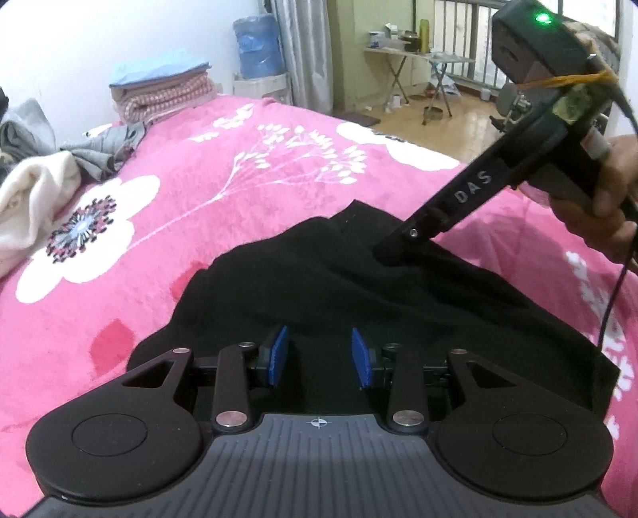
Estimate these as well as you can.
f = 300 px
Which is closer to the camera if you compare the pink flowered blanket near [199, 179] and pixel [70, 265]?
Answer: Going with pixel [70, 265].
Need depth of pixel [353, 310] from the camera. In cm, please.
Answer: Roughly 17.0 centimeters.
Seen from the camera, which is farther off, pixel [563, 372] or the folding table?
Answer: The folding table, by depth.
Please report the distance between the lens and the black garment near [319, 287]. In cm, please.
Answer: The black garment near [319, 287] sits about 17.7 centimeters away.
